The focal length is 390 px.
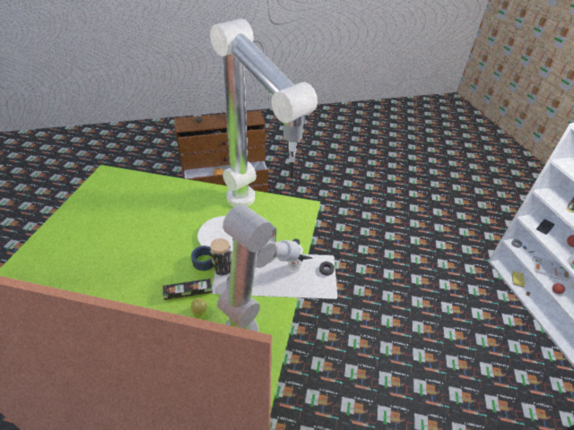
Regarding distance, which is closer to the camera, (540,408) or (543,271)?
(540,408)

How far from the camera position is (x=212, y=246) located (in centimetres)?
149.6

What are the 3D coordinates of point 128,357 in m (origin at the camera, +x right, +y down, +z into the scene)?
(-0.408, 0.369, 1.009)

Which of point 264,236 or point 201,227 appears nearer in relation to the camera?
point 264,236

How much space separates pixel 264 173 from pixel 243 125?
1.28 m

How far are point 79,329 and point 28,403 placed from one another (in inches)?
34.36

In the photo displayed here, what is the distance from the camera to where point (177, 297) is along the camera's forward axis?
1.49 metres

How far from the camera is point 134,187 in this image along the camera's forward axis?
1.97 m

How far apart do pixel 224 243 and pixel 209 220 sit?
0.31 metres

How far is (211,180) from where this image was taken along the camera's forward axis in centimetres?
283.1

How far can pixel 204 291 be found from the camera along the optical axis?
1.50 meters

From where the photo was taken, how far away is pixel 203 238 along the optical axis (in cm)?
170.7

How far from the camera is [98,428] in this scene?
1.54 meters

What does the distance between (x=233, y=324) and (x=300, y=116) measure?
728 millimetres

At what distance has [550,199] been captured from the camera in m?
2.33

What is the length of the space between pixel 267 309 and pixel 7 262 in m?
1.08

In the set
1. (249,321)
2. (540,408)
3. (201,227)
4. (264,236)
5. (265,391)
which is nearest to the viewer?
(265,391)

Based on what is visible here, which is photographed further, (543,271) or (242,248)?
(543,271)

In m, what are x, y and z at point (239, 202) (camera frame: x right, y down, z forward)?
(-0.228, -0.062, 1.863)

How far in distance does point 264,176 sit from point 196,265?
144.5 centimetres

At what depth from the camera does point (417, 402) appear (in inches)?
83.02

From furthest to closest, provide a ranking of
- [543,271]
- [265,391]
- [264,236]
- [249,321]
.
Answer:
1. [543,271]
2. [249,321]
3. [264,236]
4. [265,391]

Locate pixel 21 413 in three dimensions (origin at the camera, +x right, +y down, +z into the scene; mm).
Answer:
(-1111, 833, 1641)
